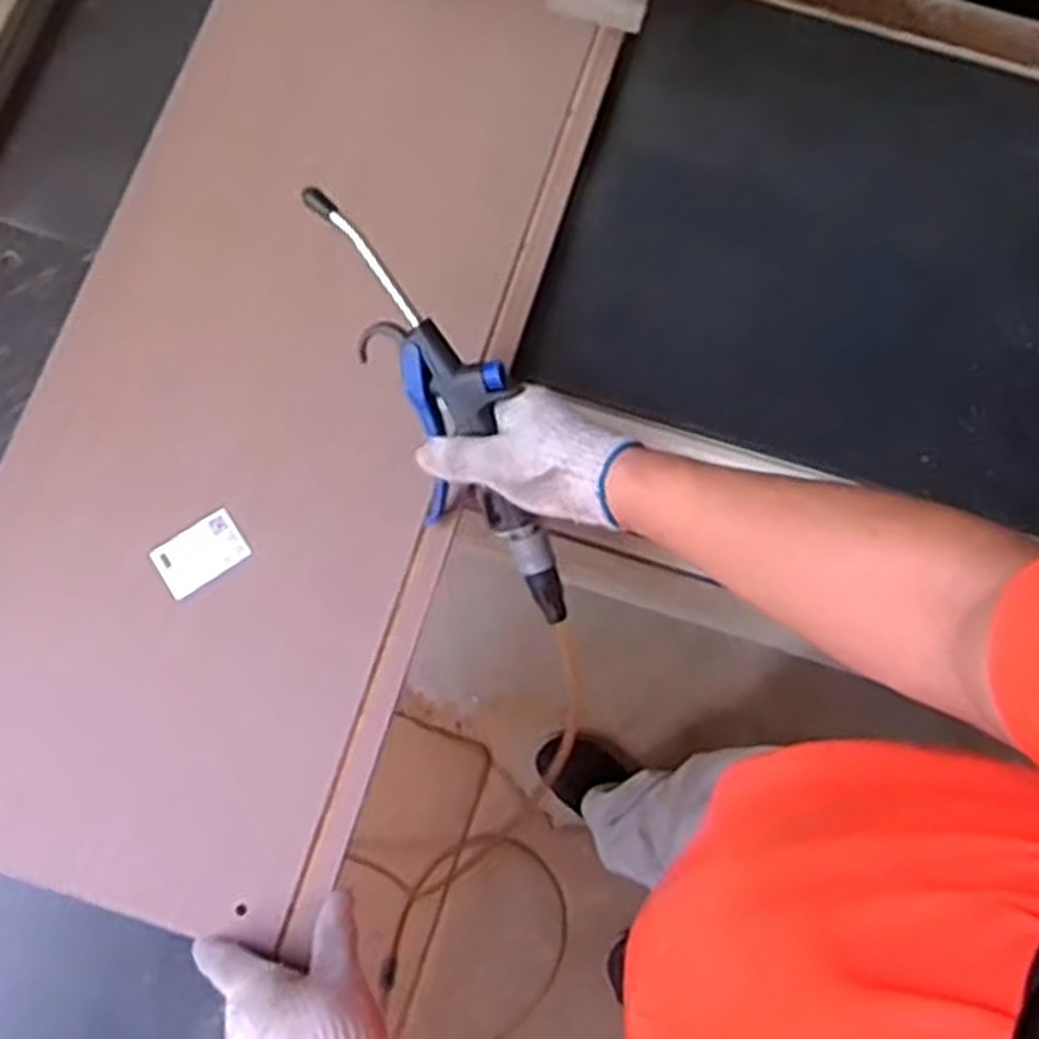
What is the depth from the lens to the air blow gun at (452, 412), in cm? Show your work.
Edges: (306, 189), (560, 623)
Actual size across the view ≈ 34.1 cm
Apparent size = sqrt((560 - 306)^2 + (623 - 189)^2) = 503 px
Focal length ≈ 950 px
Depth = focal length * actual size / apparent size = 950 * 34.1 / 503 = 64.4 cm
